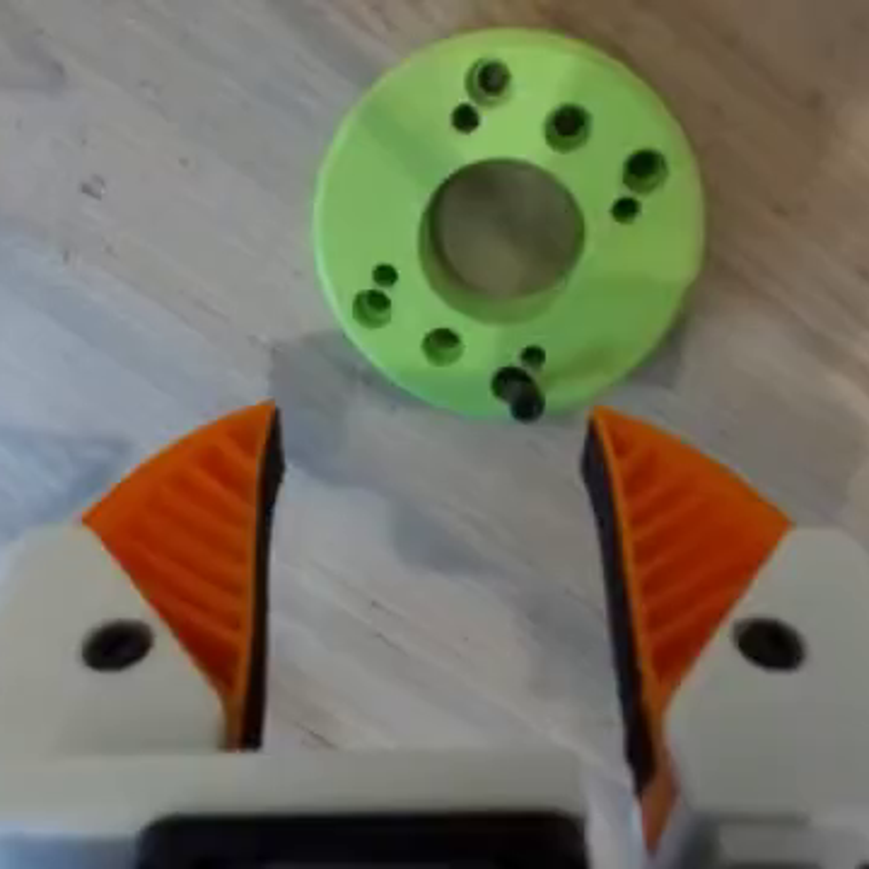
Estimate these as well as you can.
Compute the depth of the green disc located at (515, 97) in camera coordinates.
0.187 metres
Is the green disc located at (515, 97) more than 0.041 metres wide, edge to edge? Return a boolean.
True
